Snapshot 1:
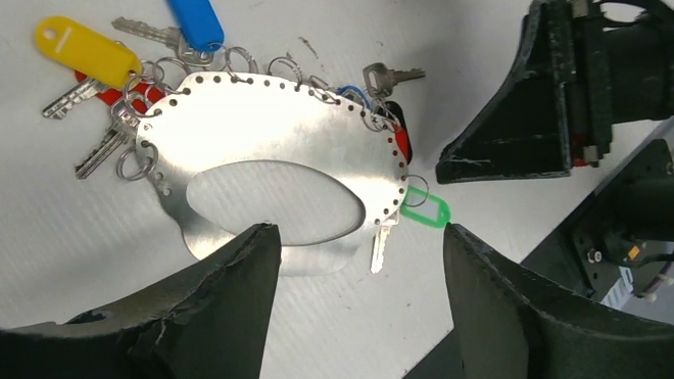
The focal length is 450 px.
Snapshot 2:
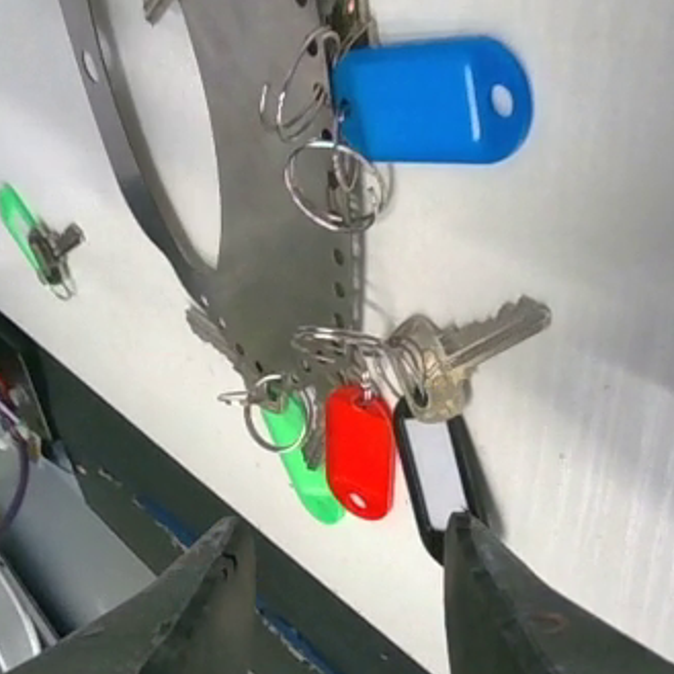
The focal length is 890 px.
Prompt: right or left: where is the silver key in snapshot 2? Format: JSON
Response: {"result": "right"}

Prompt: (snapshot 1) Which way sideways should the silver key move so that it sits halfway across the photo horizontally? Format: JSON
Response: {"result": "right"}

